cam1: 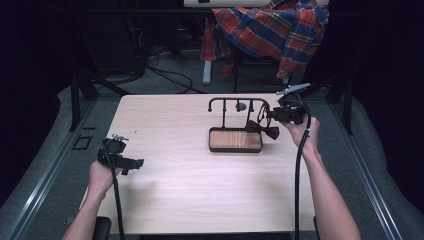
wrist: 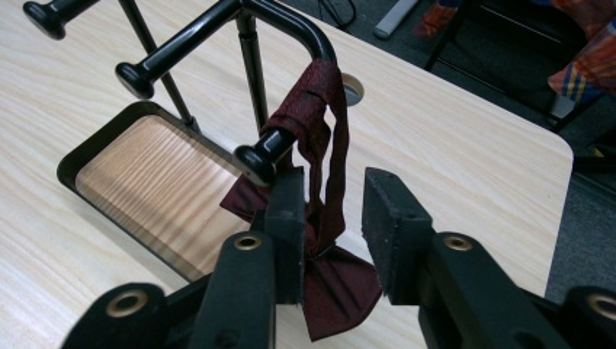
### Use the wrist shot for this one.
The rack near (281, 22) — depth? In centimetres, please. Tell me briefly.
About 10.8 centimetres.

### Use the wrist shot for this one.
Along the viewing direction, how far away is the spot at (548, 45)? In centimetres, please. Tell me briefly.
Roughly 79.2 centimetres from the viewpoint.

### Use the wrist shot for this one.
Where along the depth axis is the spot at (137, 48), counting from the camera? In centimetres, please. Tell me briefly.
Roughly 35.4 centimetres.

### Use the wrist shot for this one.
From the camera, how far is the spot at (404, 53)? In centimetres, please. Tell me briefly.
Its depth is about 122.6 centimetres.

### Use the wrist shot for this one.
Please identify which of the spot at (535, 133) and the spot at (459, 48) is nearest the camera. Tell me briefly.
The spot at (535, 133) is nearer.

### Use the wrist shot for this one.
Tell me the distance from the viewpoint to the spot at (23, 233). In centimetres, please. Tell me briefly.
Somewhere near 25.5 centimetres.

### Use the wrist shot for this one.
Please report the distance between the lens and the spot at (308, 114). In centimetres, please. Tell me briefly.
Its depth is about 8.2 centimetres.

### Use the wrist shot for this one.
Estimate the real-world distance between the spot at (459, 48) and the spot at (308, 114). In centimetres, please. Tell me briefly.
Close to 142.6 centimetres.

